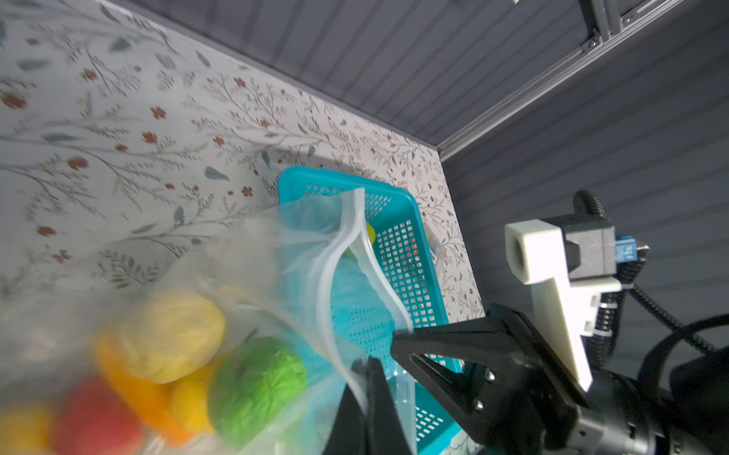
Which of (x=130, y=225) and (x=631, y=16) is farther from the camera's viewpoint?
(x=631, y=16)

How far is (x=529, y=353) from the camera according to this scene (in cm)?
15.7

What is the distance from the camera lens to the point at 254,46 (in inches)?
18.76

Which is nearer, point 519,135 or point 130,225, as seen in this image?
point 130,225

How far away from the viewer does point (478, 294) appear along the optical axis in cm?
70.5

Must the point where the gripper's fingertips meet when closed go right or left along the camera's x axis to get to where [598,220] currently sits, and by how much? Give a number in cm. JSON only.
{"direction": "right", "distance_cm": 12.8}

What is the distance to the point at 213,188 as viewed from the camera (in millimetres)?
353

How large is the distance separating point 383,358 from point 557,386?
0.499 feet

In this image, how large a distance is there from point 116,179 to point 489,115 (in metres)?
0.840

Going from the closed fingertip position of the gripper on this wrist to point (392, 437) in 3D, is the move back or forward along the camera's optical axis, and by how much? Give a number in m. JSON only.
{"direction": "back", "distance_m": 0.033}

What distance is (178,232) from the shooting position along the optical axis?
1.018 ft

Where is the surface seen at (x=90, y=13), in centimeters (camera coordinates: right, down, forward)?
(-35.2, -25.7, 32.7)

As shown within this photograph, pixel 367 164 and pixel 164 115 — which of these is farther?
pixel 367 164

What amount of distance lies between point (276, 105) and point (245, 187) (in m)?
0.180

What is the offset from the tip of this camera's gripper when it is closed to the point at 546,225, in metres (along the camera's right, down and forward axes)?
(0.107, -0.052, 0.055)

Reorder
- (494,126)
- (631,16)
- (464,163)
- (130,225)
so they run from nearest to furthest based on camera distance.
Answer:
(130,225), (631,16), (494,126), (464,163)

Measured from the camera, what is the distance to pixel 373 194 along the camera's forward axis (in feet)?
1.398

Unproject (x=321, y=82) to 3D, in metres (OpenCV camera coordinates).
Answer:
(-0.098, -0.304, 0.570)

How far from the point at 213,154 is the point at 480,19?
0.545 meters

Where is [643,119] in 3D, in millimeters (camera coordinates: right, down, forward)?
(580, -211, 530)

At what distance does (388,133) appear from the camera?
2.236 feet

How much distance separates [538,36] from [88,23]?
30.72 inches

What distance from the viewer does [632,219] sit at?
1.756ft

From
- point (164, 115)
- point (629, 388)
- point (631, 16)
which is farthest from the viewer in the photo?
point (631, 16)

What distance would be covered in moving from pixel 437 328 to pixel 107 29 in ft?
1.710

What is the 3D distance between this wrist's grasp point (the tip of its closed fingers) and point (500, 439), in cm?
13.0

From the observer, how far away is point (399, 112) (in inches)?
27.49
